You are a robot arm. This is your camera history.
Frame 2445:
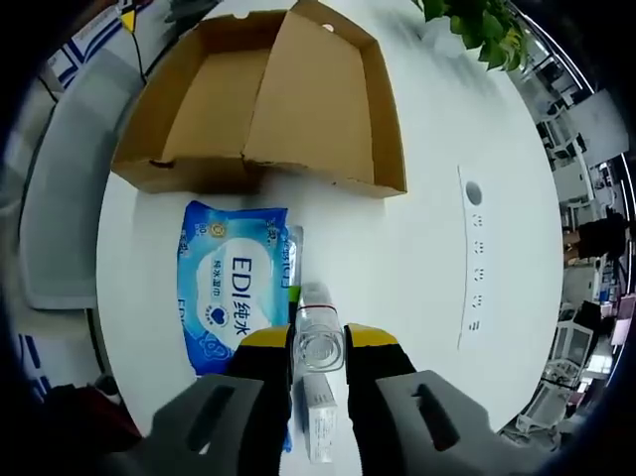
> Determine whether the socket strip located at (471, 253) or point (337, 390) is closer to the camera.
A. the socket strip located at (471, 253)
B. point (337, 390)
B.
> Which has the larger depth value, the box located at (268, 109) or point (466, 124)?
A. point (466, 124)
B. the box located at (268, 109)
A.
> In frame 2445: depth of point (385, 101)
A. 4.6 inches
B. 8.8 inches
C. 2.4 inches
B.
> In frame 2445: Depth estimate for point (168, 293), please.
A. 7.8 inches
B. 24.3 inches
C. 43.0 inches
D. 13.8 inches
A.
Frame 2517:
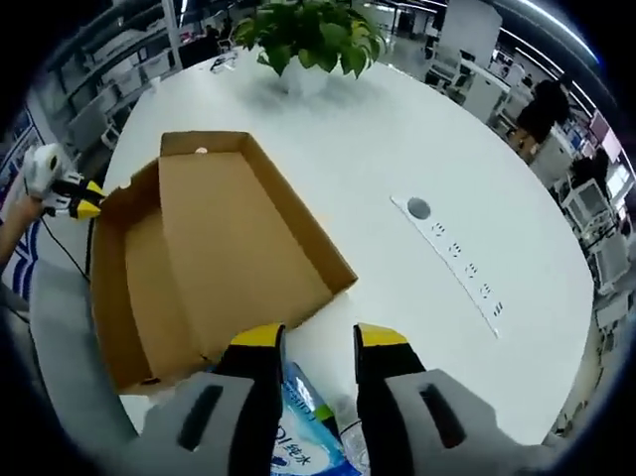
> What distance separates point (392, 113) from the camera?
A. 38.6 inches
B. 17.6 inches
B.
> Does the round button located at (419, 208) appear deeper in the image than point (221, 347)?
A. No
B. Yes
B.
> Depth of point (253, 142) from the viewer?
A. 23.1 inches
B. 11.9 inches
B.
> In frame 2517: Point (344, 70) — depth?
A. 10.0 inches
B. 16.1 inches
B.
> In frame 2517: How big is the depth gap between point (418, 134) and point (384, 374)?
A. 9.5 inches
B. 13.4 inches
B.
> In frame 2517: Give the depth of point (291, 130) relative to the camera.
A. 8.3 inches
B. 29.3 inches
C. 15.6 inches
C.
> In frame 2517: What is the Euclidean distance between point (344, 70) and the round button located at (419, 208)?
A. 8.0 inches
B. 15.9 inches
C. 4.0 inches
B.
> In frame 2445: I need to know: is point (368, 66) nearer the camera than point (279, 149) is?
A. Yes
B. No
B.
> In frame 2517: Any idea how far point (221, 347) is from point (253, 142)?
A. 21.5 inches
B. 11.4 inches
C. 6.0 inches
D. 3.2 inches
B.
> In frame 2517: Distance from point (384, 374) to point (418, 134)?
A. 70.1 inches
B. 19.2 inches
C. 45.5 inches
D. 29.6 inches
B.
